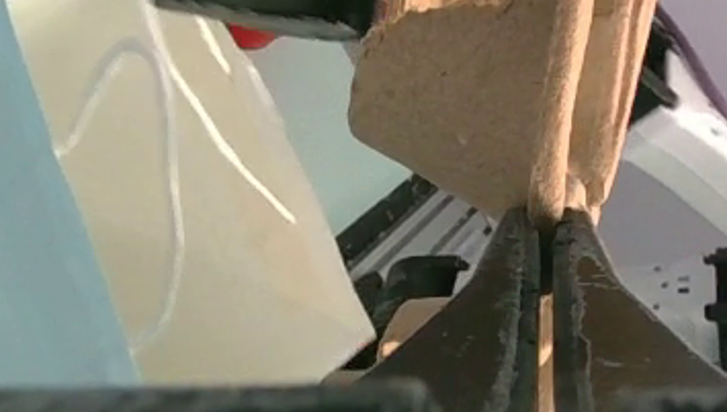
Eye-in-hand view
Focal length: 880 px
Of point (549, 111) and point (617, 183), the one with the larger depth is point (617, 183).
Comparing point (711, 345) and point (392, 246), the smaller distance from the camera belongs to point (711, 345).
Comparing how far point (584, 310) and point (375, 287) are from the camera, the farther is point (375, 287).
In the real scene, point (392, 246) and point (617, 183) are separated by 25 cm, point to point.
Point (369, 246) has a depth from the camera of 87 cm.
